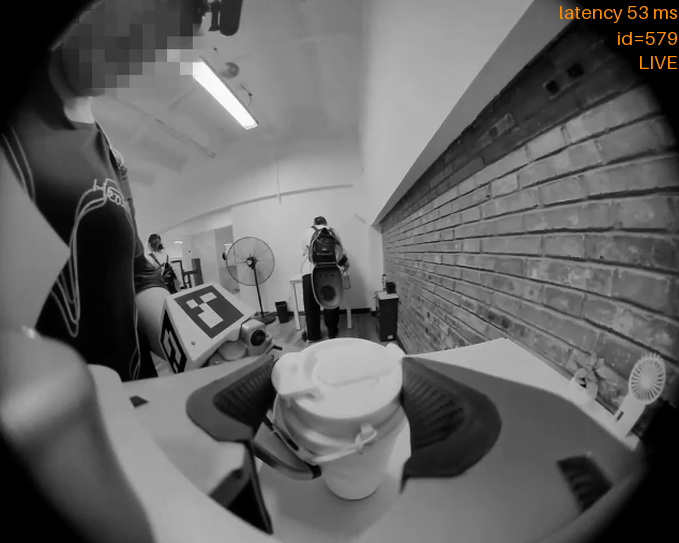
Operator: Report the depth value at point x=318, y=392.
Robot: 7 cm
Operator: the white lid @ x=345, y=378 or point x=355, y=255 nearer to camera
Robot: the white lid @ x=345, y=378
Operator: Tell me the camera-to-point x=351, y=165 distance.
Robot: 227 cm
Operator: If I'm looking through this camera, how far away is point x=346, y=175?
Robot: 229 cm
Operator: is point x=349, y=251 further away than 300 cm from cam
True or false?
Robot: false
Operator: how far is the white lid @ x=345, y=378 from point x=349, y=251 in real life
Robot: 240 cm
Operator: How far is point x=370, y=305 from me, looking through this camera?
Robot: 252 cm
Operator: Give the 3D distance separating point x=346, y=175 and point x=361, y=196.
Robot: 42 cm
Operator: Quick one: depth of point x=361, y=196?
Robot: 233 cm
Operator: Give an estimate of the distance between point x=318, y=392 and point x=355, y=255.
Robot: 241 cm
